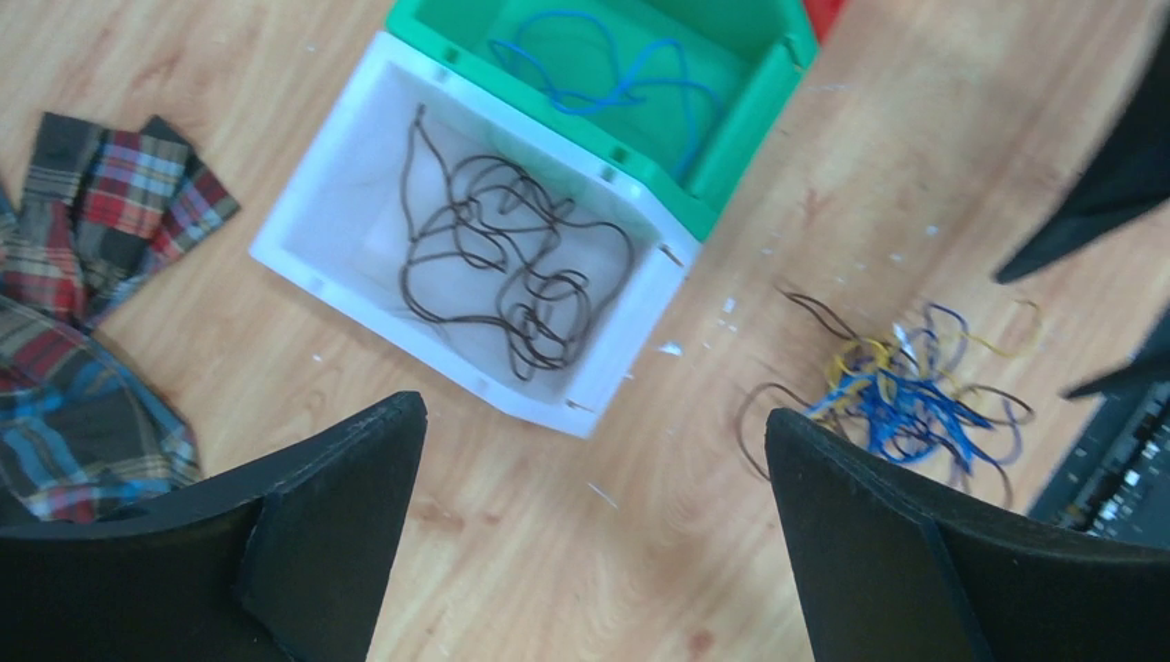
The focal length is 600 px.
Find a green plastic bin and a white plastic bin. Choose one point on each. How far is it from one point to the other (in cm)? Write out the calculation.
Green plastic bin: pixel (749, 42), depth: about 32.3 cm
White plastic bin: pixel (330, 242), depth: about 31.0 cm
Gap across the image: about 24.9 cm
Depth gap = 32.3 - 31.0 = 1.3 cm
Straight-line distance = sqrt(gap across the image^2 + depth gap^2) = sqrt(24.9^2 + 1.3^2) = 24.9 cm
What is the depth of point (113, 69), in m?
0.349
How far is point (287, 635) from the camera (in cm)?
8.7
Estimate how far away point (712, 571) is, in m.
0.348
